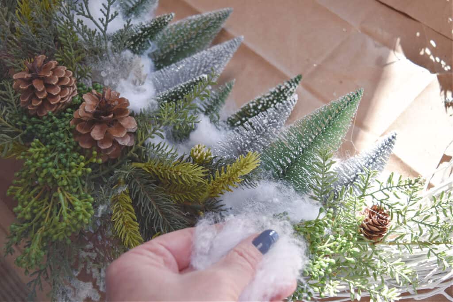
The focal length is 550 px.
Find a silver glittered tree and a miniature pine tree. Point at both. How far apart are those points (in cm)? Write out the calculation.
Silver glittered tree: at (195, 65), depth: about 40.4 cm
Miniature pine tree: at (309, 140), depth: about 33.9 cm
Gap in the image plane: about 9.4 cm
Depth gap = 40.4 - 33.9 = 6.5 cm
Distance = sqrt(gap in the image plane^2 + depth gap^2) = sqrt(9.4^2 + 6.5^2) = 11.4 cm
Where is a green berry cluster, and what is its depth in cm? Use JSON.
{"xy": [50, 188], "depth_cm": 31.2}
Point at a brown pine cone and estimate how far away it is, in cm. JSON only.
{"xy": [104, 123], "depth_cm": 31.8}
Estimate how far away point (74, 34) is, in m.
0.35
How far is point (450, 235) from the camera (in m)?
0.31
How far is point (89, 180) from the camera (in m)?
0.32
